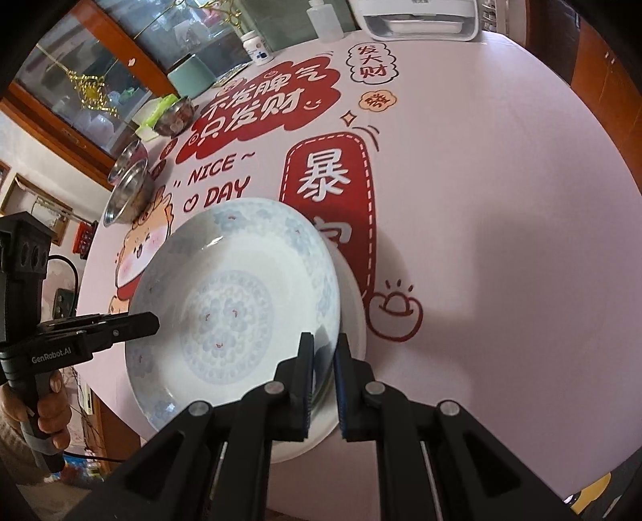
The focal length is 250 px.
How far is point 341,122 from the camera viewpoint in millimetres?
256

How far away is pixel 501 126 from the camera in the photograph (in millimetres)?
187

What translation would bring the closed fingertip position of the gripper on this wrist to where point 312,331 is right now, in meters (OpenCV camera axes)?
(-0.006, -0.006, 0.001)

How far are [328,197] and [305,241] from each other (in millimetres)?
101

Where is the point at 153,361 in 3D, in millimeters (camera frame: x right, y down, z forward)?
(-136, 69, 155)

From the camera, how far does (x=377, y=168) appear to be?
0.22 m

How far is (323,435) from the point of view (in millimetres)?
131

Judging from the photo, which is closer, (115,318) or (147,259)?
(115,318)

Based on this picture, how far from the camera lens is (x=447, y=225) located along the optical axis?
7.13 inches

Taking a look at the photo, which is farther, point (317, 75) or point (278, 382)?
point (317, 75)

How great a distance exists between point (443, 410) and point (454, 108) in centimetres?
31.3

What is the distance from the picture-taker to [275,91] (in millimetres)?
340

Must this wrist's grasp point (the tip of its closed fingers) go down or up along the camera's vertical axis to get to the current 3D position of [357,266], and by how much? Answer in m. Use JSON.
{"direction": "up", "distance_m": 0.044}

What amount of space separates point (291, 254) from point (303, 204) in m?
0.10

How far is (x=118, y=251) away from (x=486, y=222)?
0.57m

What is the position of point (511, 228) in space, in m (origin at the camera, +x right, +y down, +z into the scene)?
(0.162, -0.040, 0.161)

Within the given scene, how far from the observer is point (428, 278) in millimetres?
174

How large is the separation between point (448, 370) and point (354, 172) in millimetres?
195

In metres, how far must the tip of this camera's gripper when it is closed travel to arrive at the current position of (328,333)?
0.02

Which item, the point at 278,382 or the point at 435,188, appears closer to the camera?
the point at 278,382

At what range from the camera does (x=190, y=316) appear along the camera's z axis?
0.563 ft

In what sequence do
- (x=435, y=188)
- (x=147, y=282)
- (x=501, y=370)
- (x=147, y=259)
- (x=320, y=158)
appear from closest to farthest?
(x=501, y=370)
(x=147, y=282)
(x=435, y=188)
(x=320, y=158)
(x=147, y=259)

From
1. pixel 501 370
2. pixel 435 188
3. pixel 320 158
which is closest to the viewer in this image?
pixel 501 370

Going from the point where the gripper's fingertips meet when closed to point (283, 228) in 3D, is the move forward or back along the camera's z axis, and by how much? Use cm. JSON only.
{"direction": "forward", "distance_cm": 2.6}

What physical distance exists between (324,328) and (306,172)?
0.18m

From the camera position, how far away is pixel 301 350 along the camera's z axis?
102 millimetres

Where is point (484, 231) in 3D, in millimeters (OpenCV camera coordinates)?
(134, -36, 168)
